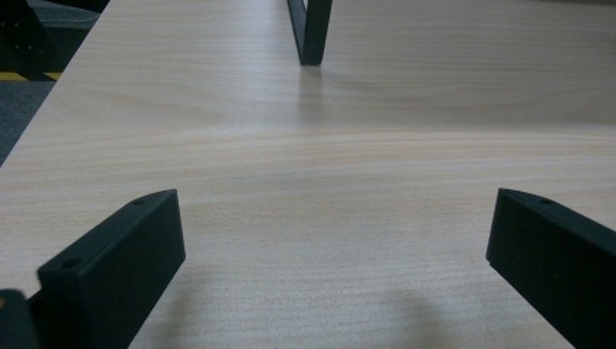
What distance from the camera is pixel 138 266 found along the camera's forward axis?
0.233ft

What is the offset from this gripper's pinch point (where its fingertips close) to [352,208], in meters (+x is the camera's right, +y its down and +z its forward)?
(0.015, 0.011, 0.063)

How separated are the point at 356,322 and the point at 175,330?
7.2 cm

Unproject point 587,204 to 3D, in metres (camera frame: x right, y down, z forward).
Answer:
(0.181, 0.019, 0.202)

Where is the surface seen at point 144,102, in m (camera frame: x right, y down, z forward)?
(-0.111, -0.049, 0.214)

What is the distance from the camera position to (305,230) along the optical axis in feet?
0.522

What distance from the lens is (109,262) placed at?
0.061 metres

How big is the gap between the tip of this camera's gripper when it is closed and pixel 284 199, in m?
0.062

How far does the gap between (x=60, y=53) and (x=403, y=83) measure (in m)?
1.338

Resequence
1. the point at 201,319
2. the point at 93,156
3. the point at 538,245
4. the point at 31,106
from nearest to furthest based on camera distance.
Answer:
the point at 538,245 → the point at 201,319 → the point at 93,156 → the point at 31,106

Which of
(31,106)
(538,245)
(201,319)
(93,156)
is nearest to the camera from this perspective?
(538,245)

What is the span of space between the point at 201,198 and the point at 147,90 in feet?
0.356

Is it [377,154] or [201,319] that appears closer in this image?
[201,319]

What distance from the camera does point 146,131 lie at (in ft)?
0.644

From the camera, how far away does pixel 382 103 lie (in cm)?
24.6

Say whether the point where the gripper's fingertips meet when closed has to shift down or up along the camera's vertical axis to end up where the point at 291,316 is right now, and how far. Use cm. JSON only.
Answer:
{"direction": "down", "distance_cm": 5.1}

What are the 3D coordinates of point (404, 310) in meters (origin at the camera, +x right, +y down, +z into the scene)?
(0.042, 0.059, 0.137)

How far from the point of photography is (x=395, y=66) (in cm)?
28.7

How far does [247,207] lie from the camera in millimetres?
165

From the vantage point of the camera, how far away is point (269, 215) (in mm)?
163

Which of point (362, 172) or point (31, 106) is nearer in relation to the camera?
point (362, 172)

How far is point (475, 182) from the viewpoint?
20.5 cm

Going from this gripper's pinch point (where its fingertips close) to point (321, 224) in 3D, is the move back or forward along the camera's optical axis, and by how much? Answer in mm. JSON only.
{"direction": "forward", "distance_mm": 50}

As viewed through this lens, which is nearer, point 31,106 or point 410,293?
point 410,293

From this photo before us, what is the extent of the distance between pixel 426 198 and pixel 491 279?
56mm

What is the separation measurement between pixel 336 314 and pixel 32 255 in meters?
0.129
